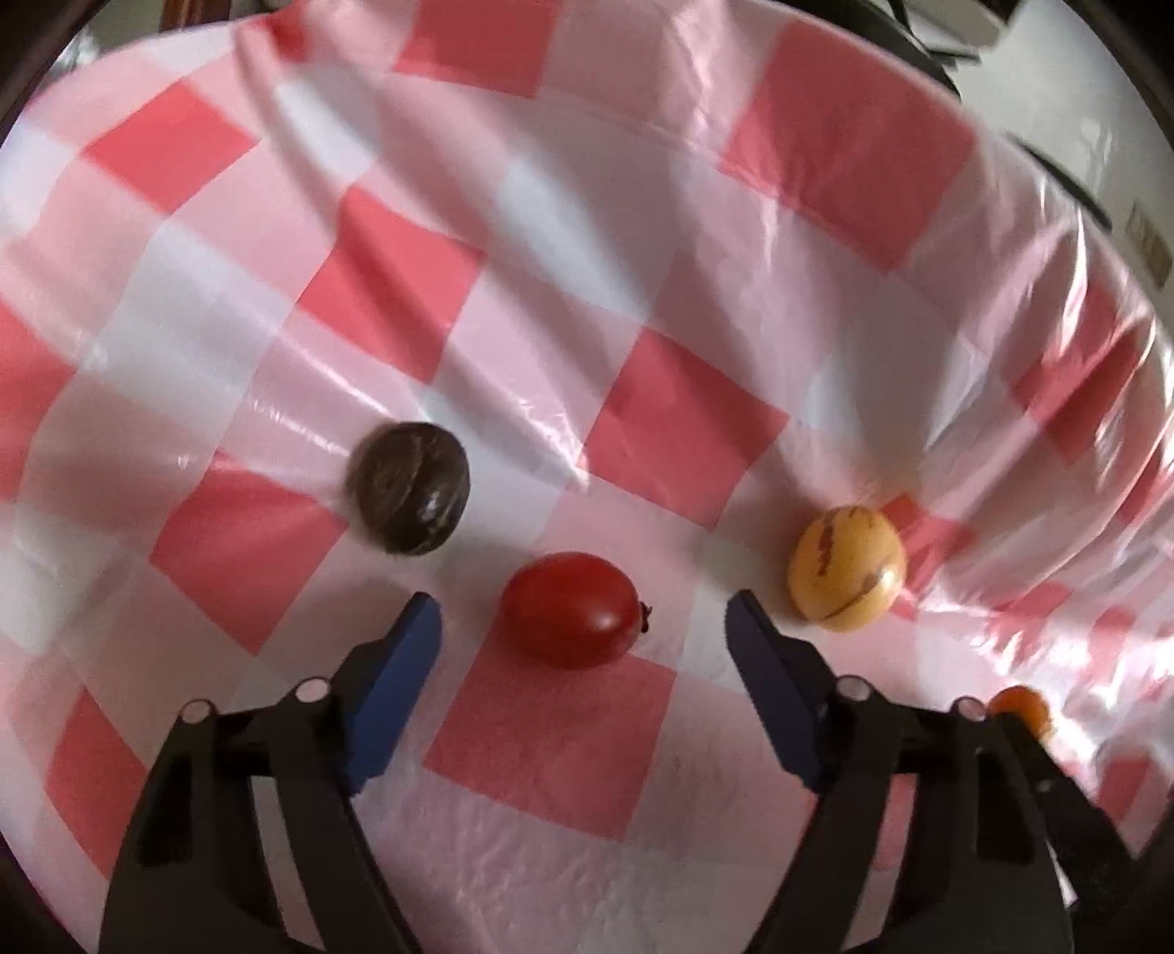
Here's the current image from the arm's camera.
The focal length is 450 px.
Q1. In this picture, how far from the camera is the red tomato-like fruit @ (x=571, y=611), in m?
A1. 0.109m.

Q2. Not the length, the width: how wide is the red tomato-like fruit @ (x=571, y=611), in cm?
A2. 4.0cm.

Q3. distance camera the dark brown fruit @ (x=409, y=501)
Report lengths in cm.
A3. 11.8cm.

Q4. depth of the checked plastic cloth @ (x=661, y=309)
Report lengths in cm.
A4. 12.9cm.

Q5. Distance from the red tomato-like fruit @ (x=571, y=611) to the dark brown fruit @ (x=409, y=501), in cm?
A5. 5.3cm.

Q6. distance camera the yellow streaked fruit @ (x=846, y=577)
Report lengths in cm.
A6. 12.5cm.

